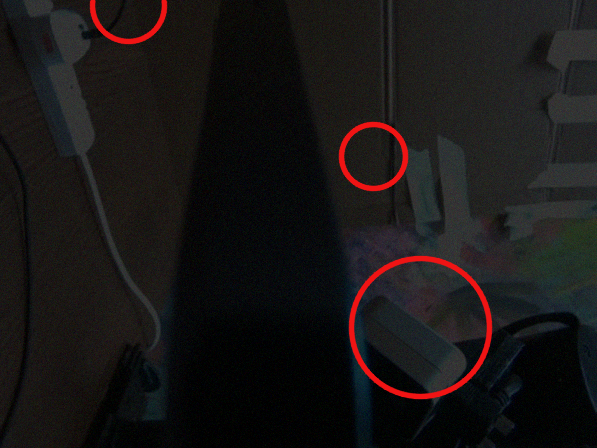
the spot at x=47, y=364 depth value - 18 in
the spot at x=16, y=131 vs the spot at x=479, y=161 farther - The spot at x=479, y=161
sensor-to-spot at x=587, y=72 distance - 34 in
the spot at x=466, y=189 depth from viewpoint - 38 in
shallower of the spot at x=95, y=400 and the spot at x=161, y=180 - The spot at x=95, y=400
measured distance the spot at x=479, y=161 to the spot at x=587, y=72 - 9 in
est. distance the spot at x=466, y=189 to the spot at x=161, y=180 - 23 in
